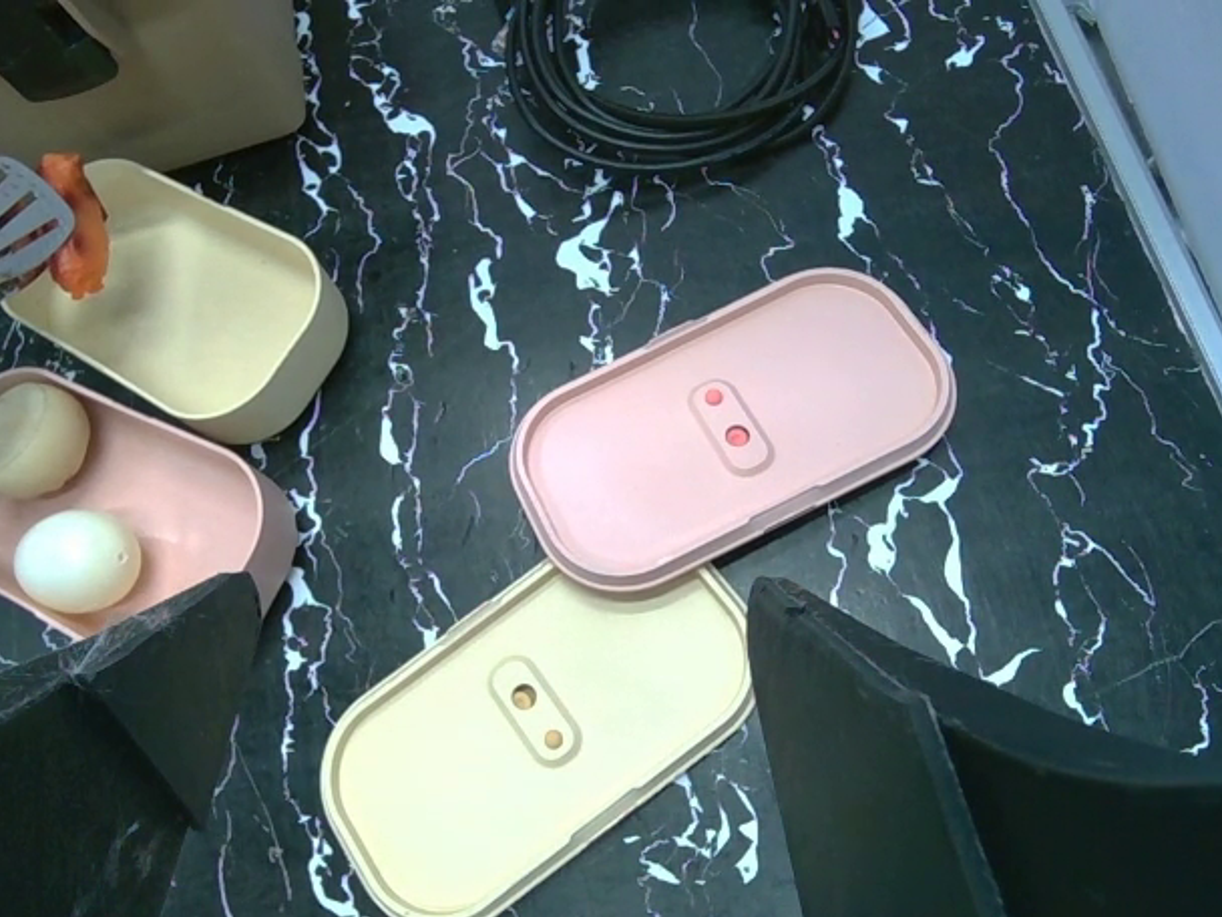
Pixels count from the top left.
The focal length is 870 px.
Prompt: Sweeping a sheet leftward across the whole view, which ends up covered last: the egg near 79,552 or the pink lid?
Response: the egg

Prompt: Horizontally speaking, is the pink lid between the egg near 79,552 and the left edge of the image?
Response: no

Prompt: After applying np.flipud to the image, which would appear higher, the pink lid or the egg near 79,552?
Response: the egg

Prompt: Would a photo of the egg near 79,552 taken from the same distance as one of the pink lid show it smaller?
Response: yes

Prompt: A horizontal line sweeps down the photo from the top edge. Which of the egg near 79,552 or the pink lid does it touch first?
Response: the pink lid

